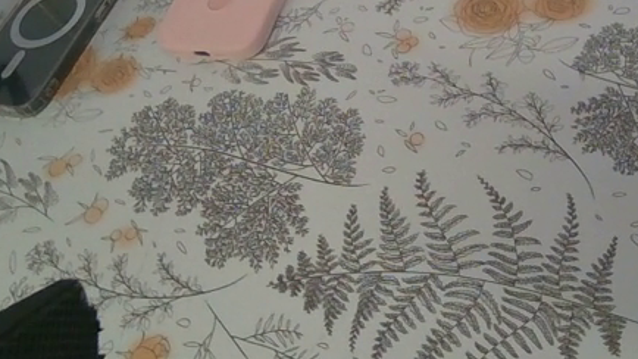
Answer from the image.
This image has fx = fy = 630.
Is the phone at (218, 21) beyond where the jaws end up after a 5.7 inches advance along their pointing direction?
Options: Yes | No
Yes
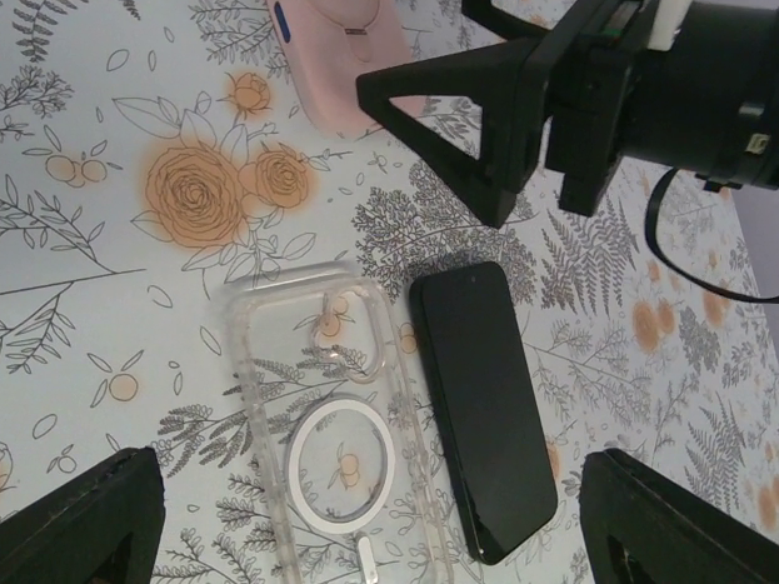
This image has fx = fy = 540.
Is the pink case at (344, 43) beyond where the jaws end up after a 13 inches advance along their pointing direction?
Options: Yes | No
No
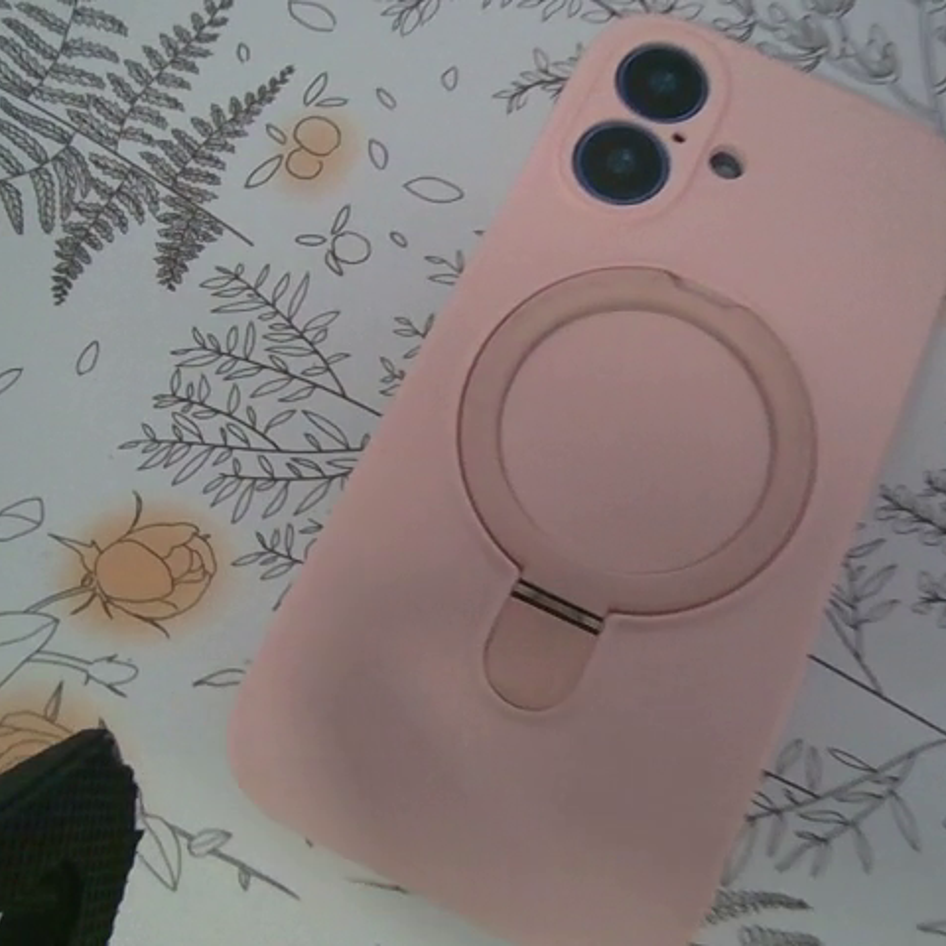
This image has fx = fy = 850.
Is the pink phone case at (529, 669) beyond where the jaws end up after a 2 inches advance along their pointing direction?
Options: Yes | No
No
